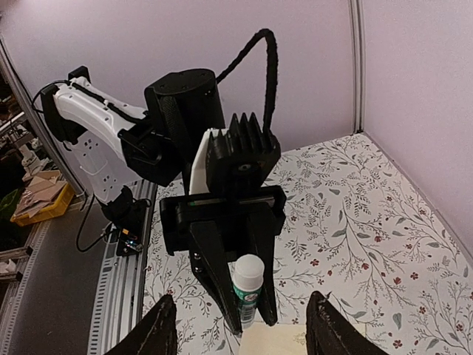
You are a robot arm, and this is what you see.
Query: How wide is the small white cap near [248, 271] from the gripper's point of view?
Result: ~17 mm.
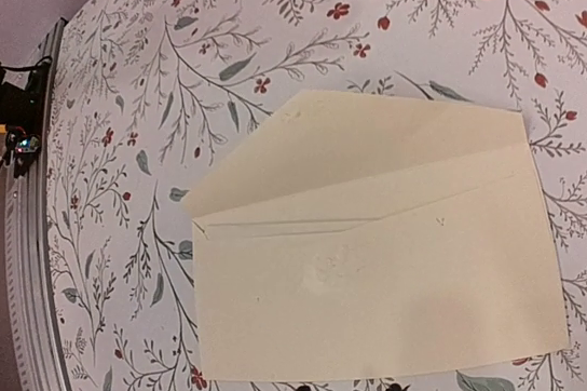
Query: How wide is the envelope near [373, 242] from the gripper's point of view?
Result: ~147 mm.
